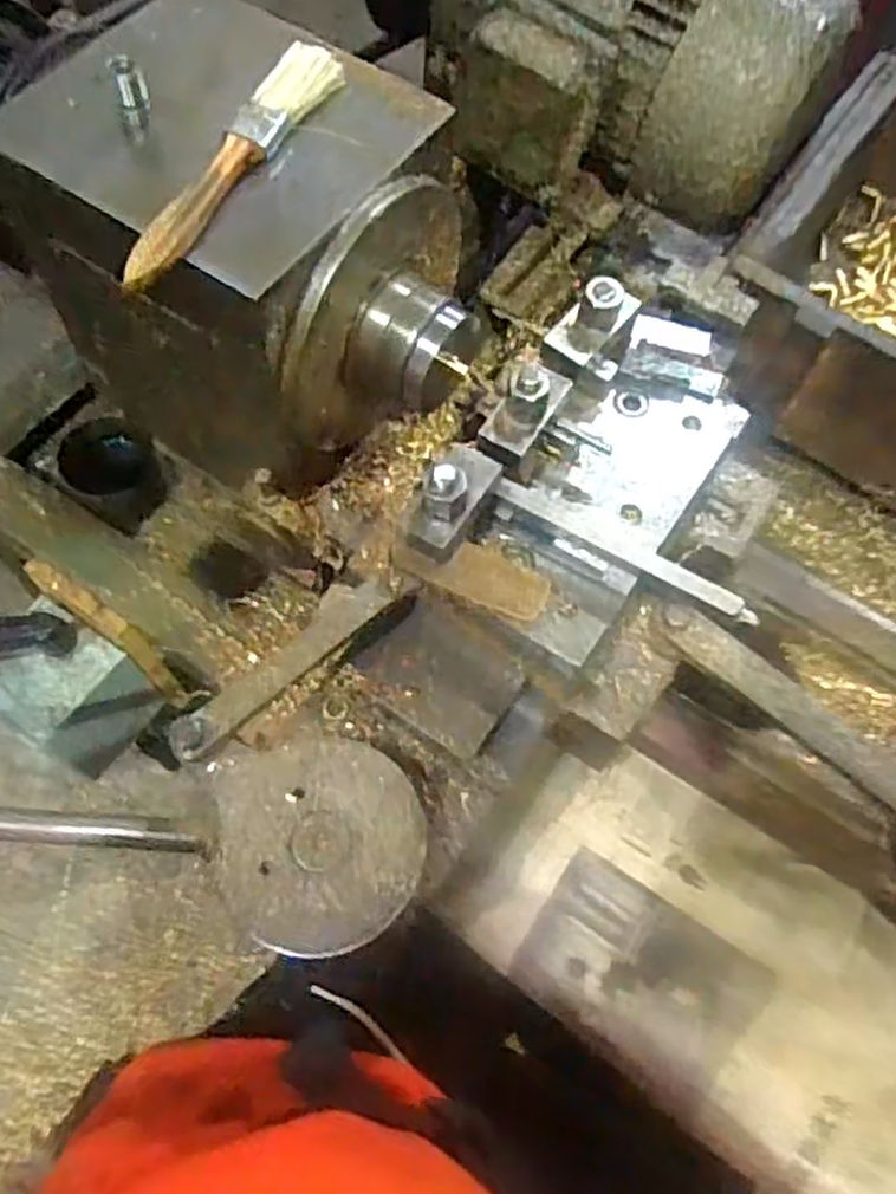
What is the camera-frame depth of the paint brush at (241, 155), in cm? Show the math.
Edges: (332, 52), (121, 281)
Real span across the line of sight ≈ 14.0 cm
Apparent span = √((332 − 121)² + (281 − 52)²) = 311 px
Focal length ≈ 870 px
Depth = focal length × real span ÷ apparent span = 870 × 14.0 ÷ 311 = 39.2 cm
